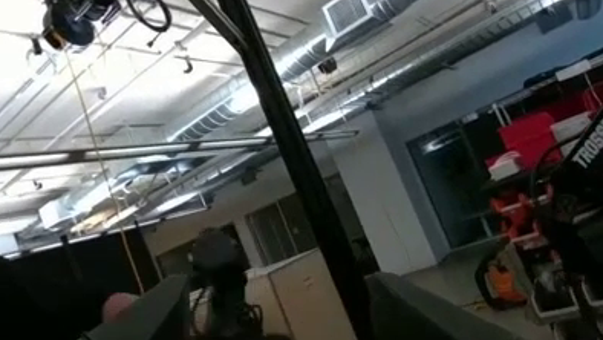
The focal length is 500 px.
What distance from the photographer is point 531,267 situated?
2326 millimetres

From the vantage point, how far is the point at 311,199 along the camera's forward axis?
2.439 feet

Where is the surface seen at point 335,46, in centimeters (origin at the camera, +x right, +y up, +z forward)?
(26.2, 99.8, 422.4)

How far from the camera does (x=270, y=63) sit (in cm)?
75.9

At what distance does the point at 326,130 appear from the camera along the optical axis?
5953 millimetres

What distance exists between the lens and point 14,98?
3.24 meters

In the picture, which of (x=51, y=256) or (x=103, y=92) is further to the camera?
(x=103, y=92)

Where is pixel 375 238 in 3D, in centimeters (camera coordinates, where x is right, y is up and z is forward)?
(80.3, -76.4, 564.0)

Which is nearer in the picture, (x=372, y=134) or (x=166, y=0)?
(x=166, y=0)

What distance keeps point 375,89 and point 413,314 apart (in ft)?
18.44

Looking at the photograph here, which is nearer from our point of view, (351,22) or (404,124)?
(351,22)

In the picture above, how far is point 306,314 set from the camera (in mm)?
4224

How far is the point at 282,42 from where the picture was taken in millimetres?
4327

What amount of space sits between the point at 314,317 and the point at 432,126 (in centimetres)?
257.3

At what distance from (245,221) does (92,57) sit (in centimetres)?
245.3

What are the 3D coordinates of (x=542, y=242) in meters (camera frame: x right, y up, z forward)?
(1.032, -0.321, 2.292)

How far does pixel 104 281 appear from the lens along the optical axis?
244.4cm

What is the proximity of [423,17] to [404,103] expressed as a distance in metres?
1.07

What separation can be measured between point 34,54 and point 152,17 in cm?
77.2

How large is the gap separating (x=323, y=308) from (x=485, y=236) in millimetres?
2069

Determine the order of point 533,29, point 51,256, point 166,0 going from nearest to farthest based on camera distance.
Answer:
point 51,256, point 166,0, point 533,29

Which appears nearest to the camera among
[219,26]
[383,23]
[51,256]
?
[219,26]

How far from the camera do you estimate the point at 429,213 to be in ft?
18.43
